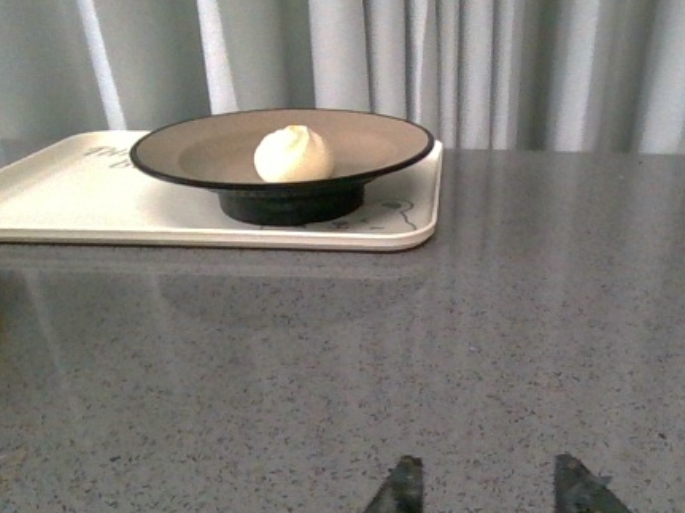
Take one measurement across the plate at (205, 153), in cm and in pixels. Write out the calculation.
Physical size ≈ 18.3 cm
Edge pixels: (137, 167), (406, 167)
Apparent size = 406 − 137 = 269 px
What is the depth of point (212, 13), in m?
0.618
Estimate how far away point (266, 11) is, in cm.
63.7
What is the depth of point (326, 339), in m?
0.335
